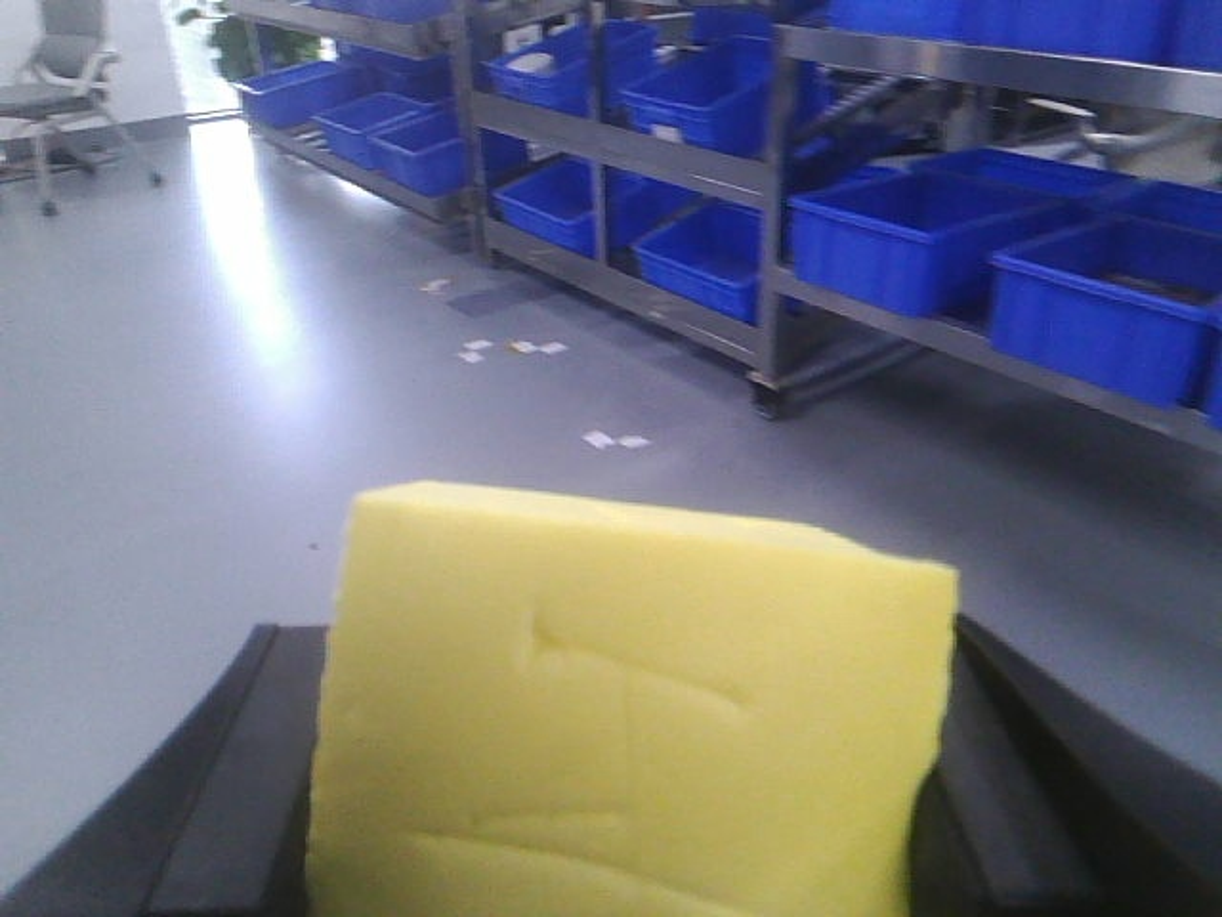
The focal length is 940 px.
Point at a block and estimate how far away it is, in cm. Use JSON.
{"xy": [632, 707], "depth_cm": 8.6}
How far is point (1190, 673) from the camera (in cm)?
149.0
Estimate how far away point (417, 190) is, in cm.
319.9
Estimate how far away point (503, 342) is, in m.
2.659
